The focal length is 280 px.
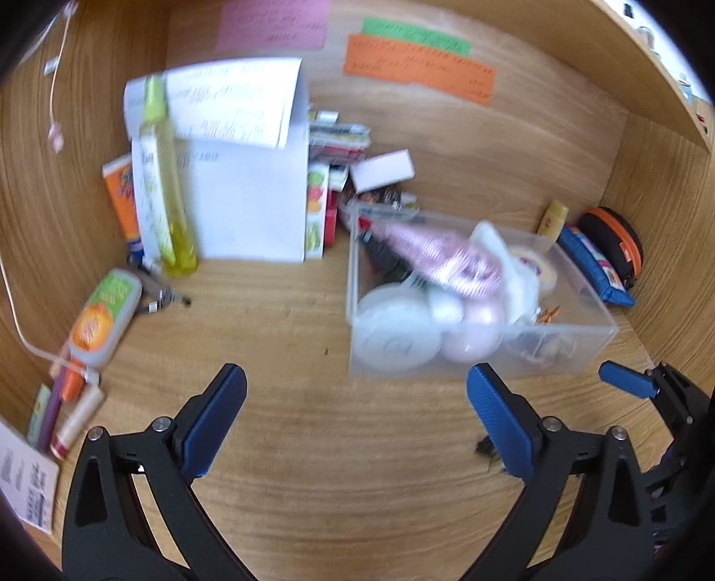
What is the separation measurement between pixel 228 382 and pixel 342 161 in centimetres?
24.4

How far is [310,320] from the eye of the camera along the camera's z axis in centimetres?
24.9

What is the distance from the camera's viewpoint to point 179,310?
230mm

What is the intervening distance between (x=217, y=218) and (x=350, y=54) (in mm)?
266

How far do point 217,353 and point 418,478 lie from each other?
183mm

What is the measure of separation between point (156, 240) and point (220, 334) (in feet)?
0.509

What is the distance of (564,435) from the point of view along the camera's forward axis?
55 millimetres

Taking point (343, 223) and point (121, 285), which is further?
point (343, 223)

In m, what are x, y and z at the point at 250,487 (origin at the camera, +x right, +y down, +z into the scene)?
(-0.068, 0.127, 0.131)

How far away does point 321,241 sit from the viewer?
309mm

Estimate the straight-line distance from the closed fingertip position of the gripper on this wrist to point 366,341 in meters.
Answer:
0.044

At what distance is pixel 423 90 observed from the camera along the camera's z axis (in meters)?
0.292

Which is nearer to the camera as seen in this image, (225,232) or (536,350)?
(536,350)

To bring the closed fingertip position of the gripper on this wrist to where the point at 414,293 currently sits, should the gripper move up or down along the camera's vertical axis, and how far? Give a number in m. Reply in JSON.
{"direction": "up", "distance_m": 0.031}

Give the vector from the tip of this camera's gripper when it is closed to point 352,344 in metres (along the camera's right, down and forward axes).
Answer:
(-0.004, 0.002, 0.048)

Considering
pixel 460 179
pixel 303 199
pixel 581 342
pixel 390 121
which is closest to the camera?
pixel 581 342

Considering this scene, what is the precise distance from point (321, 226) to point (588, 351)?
1.030 feet

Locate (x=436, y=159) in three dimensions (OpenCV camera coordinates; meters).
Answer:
(0.115, -0.190, 0.359)

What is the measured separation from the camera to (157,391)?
0.165 metres

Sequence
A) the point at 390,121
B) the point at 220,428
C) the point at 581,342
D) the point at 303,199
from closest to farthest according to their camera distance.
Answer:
the point at 220,428 → the point at 581,342 → the point at 303,199 → the point at 390,121

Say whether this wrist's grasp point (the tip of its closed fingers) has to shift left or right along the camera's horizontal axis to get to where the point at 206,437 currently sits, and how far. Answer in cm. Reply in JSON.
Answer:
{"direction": "left", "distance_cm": 4.7}

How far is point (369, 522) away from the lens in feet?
0.408

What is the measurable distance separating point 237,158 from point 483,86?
339 mm

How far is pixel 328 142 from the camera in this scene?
24.0 centimetres

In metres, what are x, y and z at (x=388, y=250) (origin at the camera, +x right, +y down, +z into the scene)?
(0.025, -0.031, 0.220)

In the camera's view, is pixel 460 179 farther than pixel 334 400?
Yes

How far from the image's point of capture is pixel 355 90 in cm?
29.3
